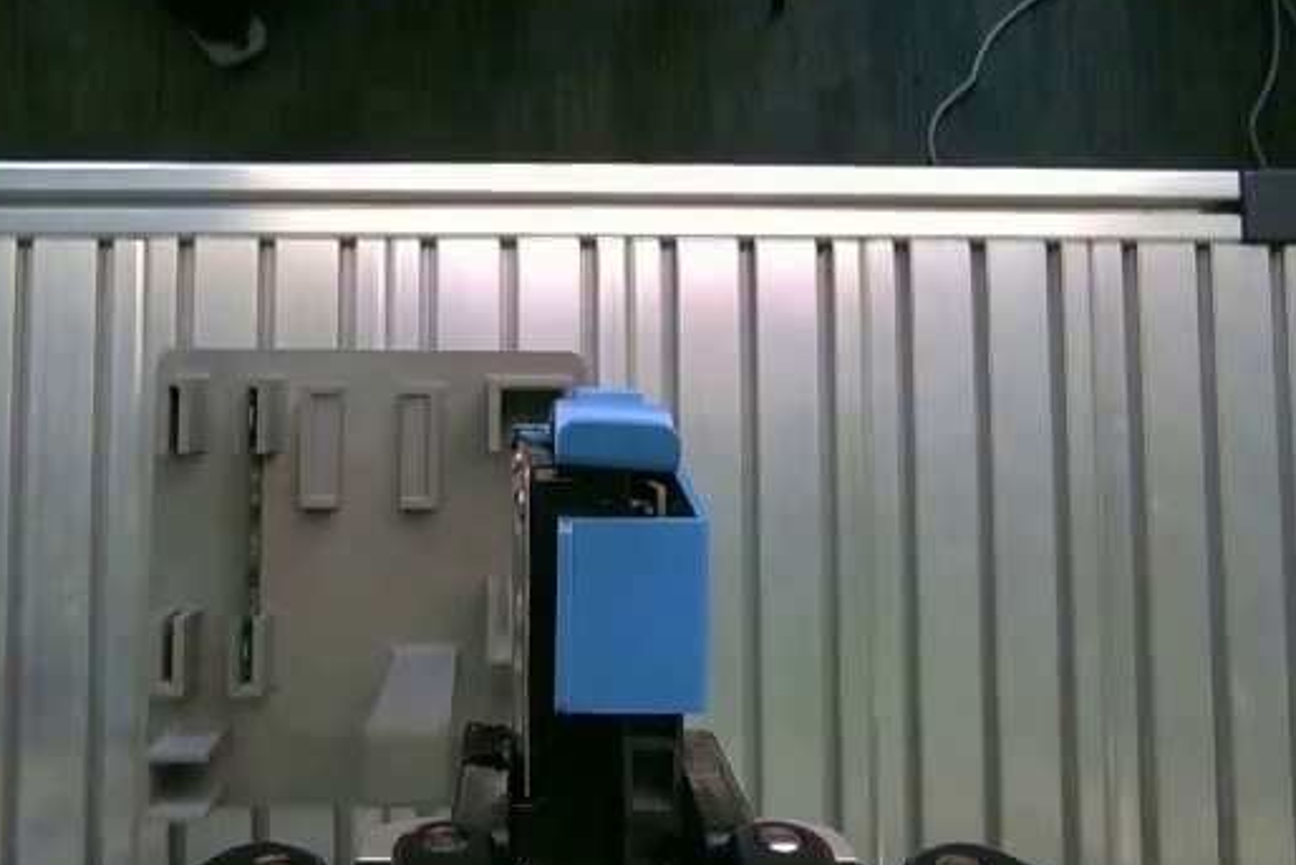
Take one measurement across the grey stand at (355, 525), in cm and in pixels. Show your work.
Real span ≈ 21.5 cm
Edge pixels: (355, 351), (355, 805)
Span in pixels = 805 − 351 = 454 px
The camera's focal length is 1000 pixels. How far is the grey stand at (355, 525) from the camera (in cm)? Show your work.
Depth = focal length × real span / span in pixels = 1000 × 21.5 / 454 = 47.4 cm
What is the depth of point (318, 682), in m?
0.472
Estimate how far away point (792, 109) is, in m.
1.338
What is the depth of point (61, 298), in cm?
48.3
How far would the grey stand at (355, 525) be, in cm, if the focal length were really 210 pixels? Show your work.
Depth = focal length × real span / span in pixels = 210 × 21.5 / 454 = 9.9 cm
